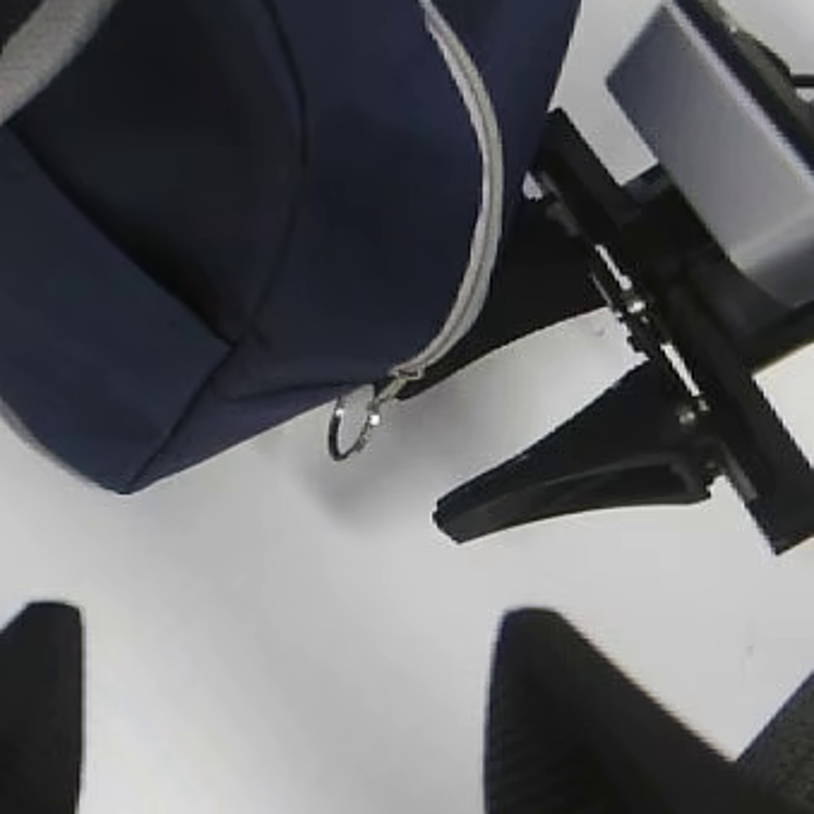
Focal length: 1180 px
Operator: lateral offset of the bag at (157, 166) from the gripper fingers?
[A] 1.2 inches to the left
[B] 1.2 inches to the right
Robot: [A]
Operator: Up or down from the gripper's aim in the wrist cam: how far to the bag at (157, 166)?
[A] 1.3 inches down
[B] 1.3 inches up
Robot: [B]
Operator: Along the gripper's pointing direction, would the bag at (157, 166) lie beyond a 10 inches advance?
[A] Yes
[B] No
Robot: [B]
